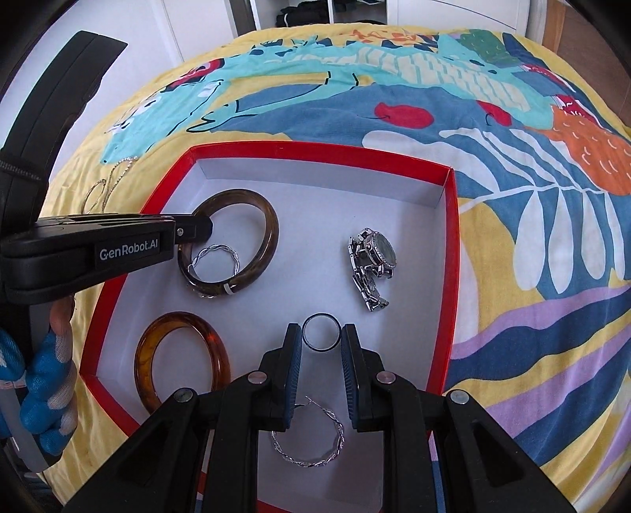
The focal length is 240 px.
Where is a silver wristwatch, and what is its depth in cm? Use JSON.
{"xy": [373, 259], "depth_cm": 13.2}
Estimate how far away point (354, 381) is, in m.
0.078
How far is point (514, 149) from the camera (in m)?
0.172
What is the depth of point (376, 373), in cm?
8.2
